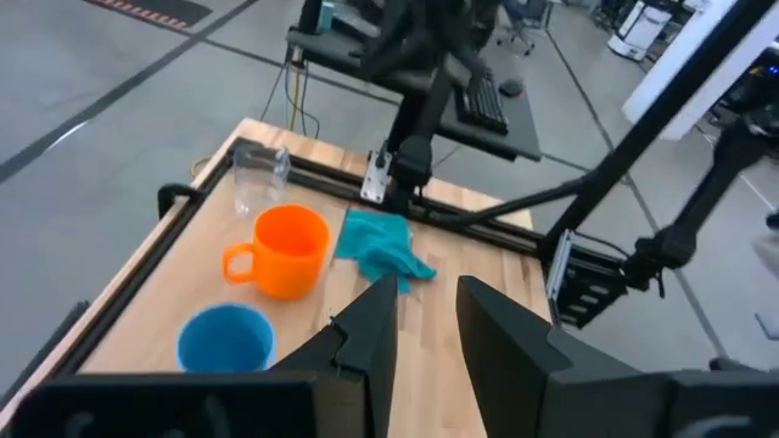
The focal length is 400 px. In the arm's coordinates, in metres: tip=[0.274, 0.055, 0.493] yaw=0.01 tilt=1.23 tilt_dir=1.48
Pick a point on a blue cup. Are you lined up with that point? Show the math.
Blue cup: pixel (225, 338)
Where the gripper would land if lowered vertically: below the image
Gap right in the image ~ -0.102 m
Gap up in the image ~ 0.144 m
Image right, in the arm's axes = (cos(yaw), sin(yaw)) = (cos(0.01), sin(0.01)) = (1.000, 0.010)
Image up, in the arm's axes = (-sin(yaw), cos(yaw)) = (-0.010, 1.000)
Move = gap right * image right + gap up * image up = -0.102 * (1.000, 0.010) + 0.144 * (-0.010, 1.000) = (-0.103, 0.143) m
Target = tip + move = (0.274, 0.055) + (-0.103, 0.143) = (0.171, 0.198) m
Length of the move = sqrt((-0.103)**2 + 0.143**2) = 0.176 m
Lined up (within 0.02 m)? 0.176 >= 0.02, so no
